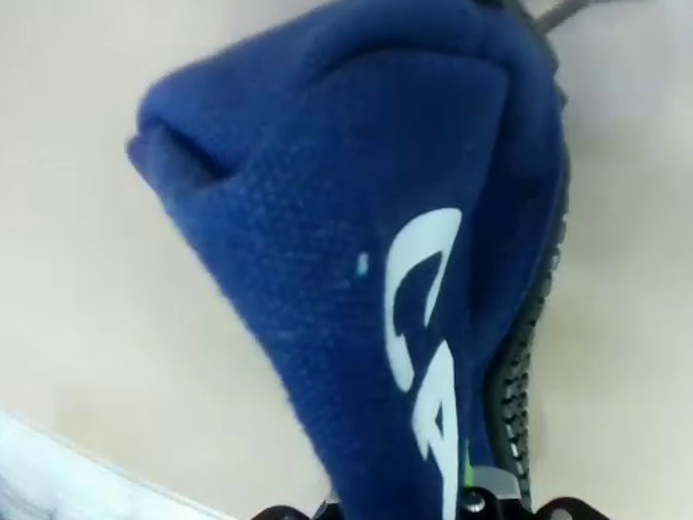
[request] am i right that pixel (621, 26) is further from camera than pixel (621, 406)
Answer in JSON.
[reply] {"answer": false}
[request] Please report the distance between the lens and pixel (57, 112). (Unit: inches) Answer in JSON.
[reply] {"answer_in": 6.3}
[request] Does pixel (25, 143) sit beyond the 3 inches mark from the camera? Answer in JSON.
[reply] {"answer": true}
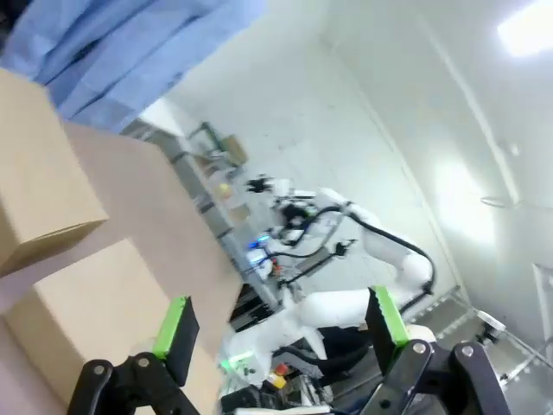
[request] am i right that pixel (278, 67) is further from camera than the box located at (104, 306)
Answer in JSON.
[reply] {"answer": true}
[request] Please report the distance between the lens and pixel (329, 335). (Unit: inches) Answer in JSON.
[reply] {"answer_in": 97.9}
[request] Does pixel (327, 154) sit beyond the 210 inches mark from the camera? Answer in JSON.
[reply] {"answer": false}
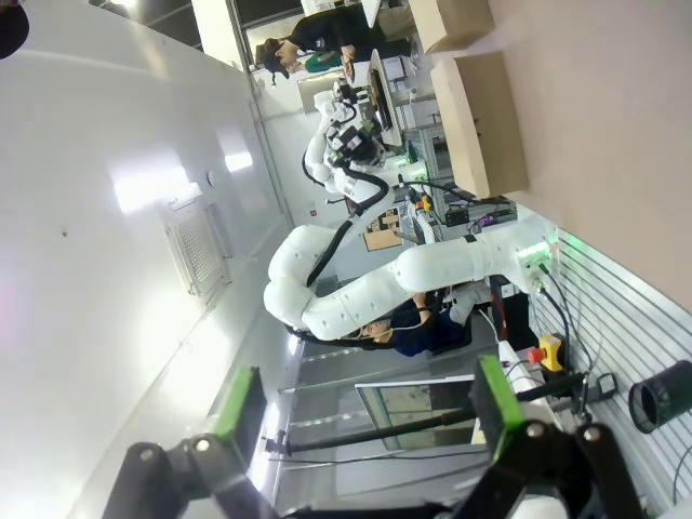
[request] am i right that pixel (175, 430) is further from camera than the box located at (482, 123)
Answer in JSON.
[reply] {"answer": true}
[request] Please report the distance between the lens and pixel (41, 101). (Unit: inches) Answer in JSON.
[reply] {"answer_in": 59.1}
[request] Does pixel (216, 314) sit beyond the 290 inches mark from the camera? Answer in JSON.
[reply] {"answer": false}
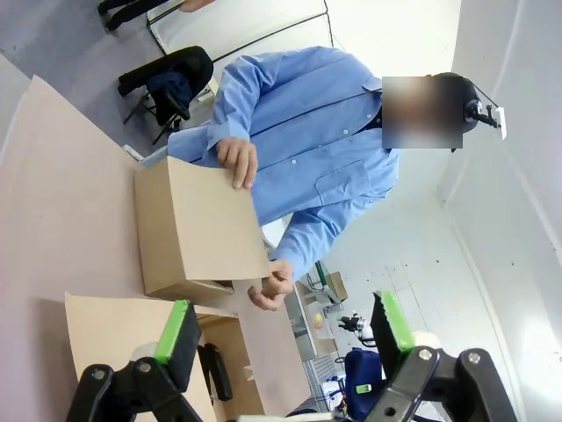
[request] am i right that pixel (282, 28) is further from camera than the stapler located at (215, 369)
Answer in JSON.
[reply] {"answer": true}
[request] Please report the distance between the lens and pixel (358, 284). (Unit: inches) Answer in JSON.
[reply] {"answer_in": 150.6}
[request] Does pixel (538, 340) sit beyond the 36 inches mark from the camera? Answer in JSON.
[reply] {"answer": true}
